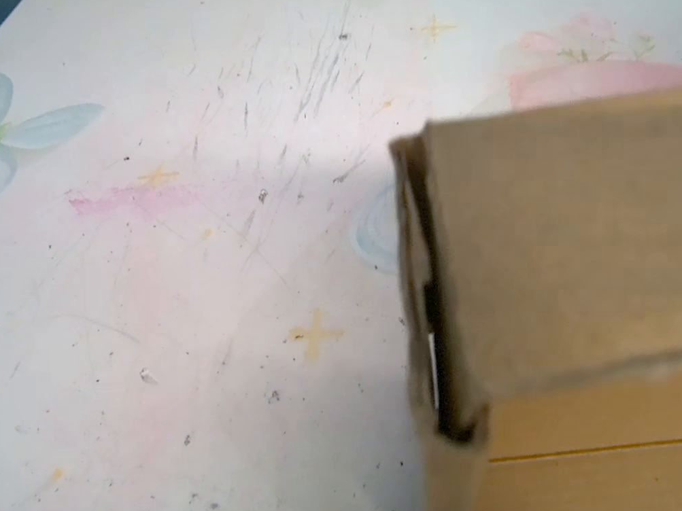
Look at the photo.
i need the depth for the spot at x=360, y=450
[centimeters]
17.6 centimetres
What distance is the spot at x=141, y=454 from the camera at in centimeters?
19.3 centimetres
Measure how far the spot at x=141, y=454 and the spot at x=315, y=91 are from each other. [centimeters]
21.3 centimetres
